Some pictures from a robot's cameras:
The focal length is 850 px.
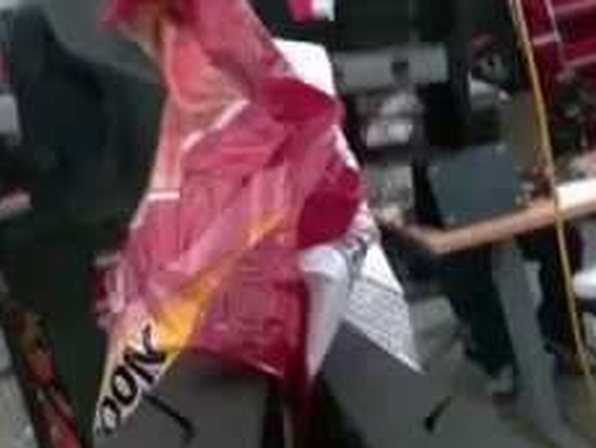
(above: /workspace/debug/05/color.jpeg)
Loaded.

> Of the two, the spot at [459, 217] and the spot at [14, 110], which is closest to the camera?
The spot at [14, 110] is nearer.
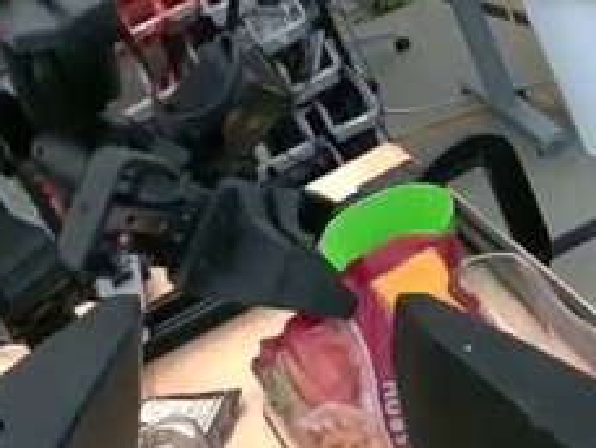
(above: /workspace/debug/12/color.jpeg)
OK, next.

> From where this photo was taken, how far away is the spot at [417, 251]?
I'd say 38.2 cm.
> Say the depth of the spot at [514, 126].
Roughly 270.7 cm from the viewpoint.
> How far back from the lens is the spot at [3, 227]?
Its depth is about 71.4 cm.
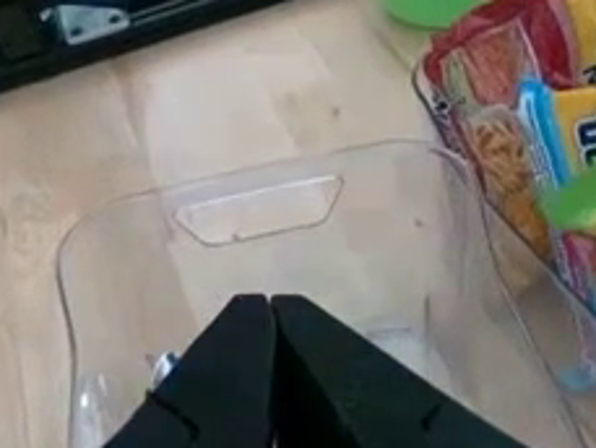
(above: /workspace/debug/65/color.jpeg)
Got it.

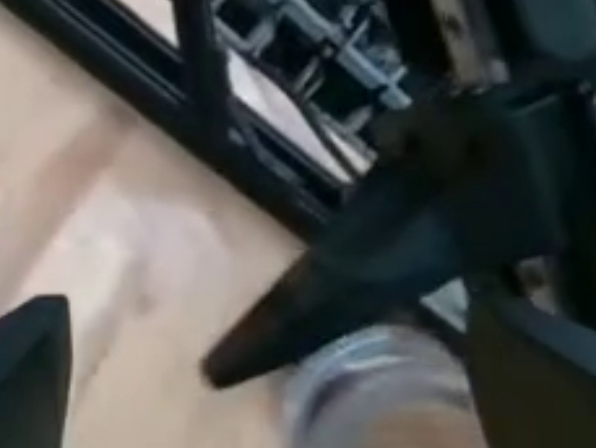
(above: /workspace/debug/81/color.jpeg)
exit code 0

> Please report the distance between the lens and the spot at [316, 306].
Its depth is about 17.4 cm.
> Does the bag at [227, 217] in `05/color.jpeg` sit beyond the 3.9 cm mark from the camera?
yep
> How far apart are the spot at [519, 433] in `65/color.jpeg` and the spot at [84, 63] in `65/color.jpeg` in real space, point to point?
Somewhere around 41.5 cm.
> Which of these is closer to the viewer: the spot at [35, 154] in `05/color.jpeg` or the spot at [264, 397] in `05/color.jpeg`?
The spot at [264, 397] in `05/color.jpeg` is closer.
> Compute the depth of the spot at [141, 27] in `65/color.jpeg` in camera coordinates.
It's 62.2 cm away.
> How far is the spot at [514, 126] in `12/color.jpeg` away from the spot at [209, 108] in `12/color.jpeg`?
Just about 241.2 cm.
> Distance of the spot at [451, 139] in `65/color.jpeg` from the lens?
Roughly 38.4 cm from the viewpoint.
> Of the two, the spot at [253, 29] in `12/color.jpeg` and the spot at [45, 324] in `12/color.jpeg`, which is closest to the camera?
The nearer one is the spot at [45, 324] in `12/color.jpeg`.
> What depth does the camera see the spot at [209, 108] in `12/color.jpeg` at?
Around 41.2 cm.
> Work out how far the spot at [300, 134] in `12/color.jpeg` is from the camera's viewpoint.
Close to 243.4 cm.
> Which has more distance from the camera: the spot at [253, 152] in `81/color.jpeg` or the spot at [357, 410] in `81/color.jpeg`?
The farther one is the spot at [253, 152] in `81/color.jpeg`.
